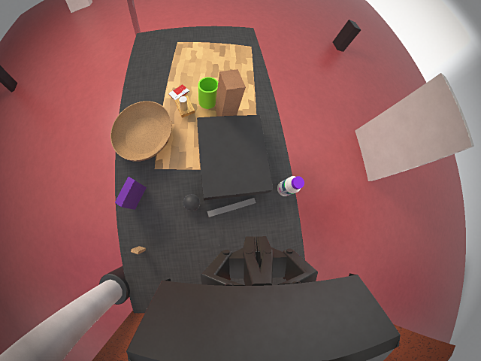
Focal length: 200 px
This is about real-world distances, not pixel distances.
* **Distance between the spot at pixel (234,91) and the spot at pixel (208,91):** 17.6 centimeters
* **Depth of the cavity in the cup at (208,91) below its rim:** 8.1 centimeters
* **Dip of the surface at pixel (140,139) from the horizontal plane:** 0 degrees
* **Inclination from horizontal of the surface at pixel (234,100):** 90 degrees
